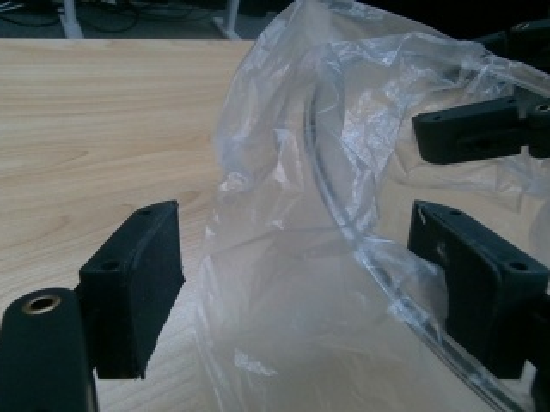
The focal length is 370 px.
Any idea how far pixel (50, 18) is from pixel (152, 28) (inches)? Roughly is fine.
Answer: 17 inches
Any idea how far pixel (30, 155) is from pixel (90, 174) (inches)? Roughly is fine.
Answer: 2 inches
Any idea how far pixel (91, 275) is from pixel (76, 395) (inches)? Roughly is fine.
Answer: 1 inch
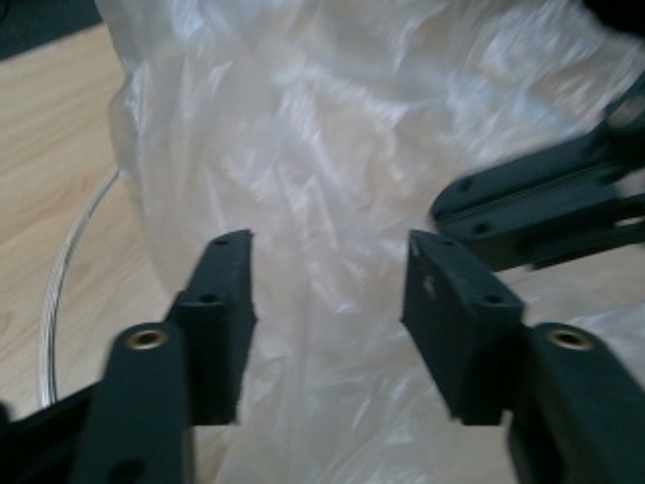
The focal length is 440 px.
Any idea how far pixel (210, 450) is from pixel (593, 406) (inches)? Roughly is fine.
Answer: 8 inches
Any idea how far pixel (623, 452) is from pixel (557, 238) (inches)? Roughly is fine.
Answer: 3 inches
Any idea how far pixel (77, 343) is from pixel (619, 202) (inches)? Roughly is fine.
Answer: 10 inches
